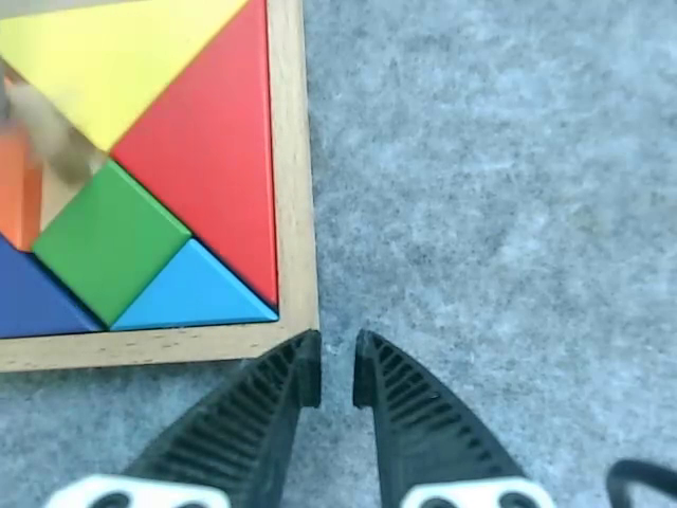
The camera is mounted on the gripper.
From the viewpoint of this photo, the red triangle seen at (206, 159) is 14 centimetres away.
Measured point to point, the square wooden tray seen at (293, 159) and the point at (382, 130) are 3 centimetres apart.
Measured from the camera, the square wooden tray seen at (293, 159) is 14 centimetres away.
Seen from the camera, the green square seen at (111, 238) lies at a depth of 14 centimetres.
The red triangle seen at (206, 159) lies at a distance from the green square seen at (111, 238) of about 4 centimetres.
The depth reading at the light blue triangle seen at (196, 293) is 14 centimetres.
